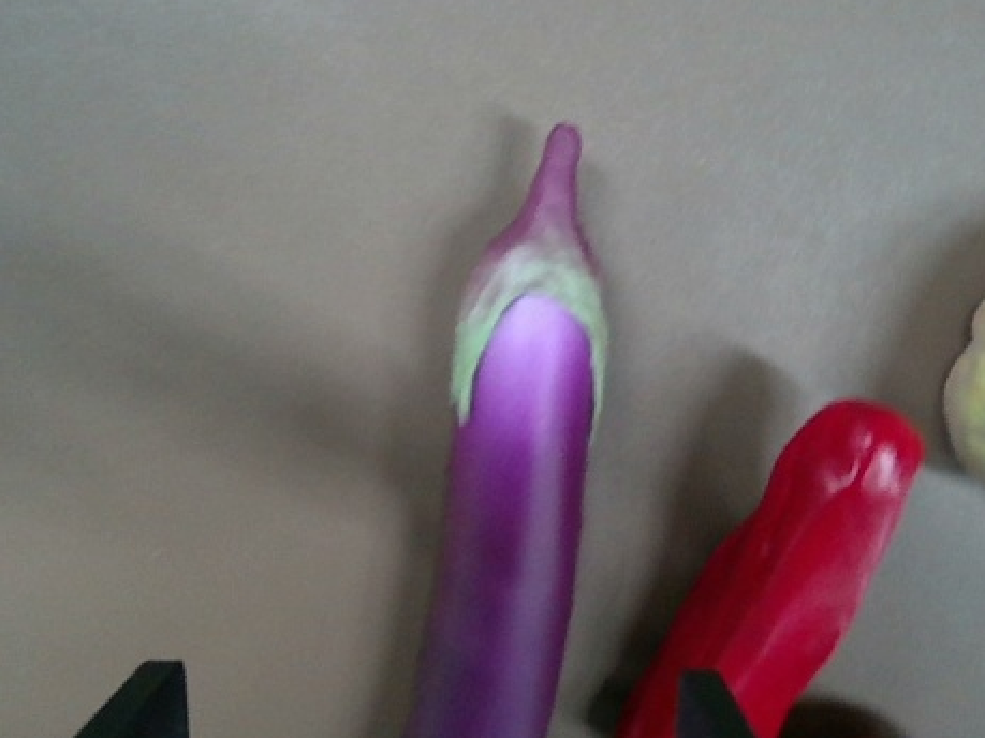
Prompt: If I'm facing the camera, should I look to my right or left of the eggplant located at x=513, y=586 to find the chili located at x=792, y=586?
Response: left

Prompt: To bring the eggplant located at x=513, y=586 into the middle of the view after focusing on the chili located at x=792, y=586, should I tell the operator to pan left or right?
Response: left

